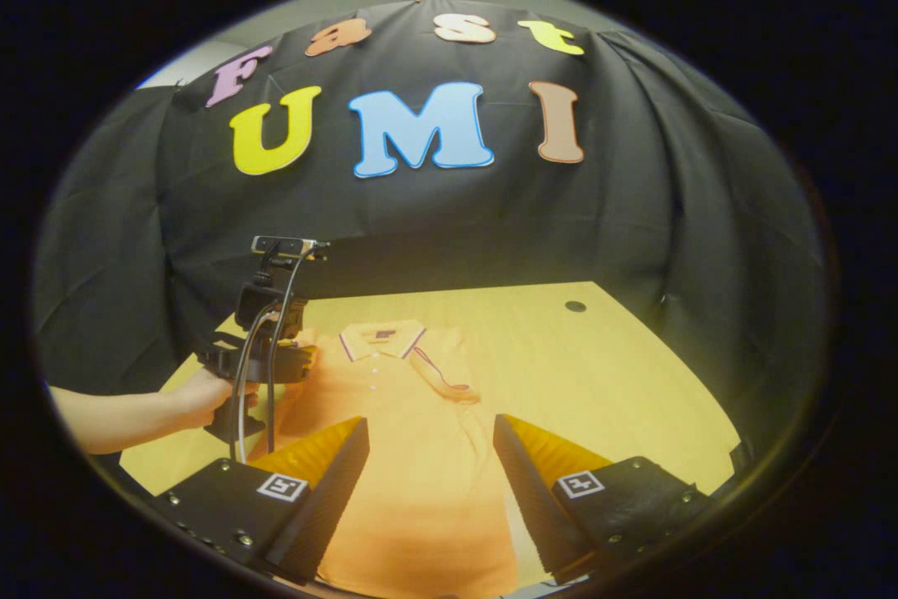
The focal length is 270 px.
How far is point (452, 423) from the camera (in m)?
0.322
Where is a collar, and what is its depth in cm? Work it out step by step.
Location: (401, 334)
Edge pixels: (341, 344), (419, 338)
Span in the image = √((419 − 341)² + (344 − 338)²) = 78 px
Actual span ≈ 15.6 cm
Distance = focal length × actual span / span in the image = 270 × 15.6 / 78 = 54.0 cm
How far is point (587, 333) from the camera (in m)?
0.470
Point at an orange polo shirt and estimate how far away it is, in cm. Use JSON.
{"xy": [423, 485], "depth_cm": 23.7}
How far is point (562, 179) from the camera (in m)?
0.574
